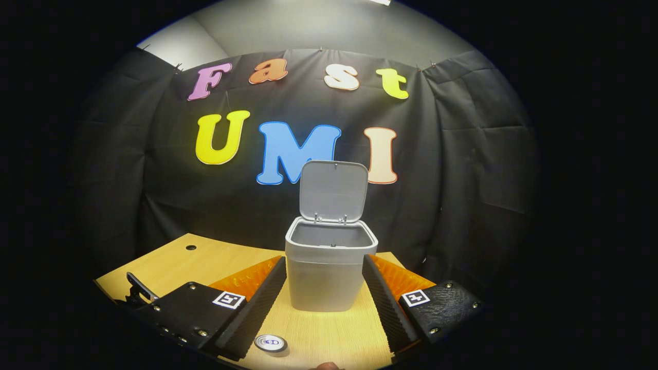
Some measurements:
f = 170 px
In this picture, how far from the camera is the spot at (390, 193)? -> 73.5 cm
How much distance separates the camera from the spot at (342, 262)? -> 29.9 cm
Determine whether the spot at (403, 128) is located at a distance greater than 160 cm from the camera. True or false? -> false
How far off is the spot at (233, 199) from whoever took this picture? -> 65.4 cm
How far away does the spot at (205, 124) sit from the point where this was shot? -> 58.5 cm
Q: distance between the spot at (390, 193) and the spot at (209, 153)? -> 88.8 cm
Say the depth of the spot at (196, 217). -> 62.8 cm
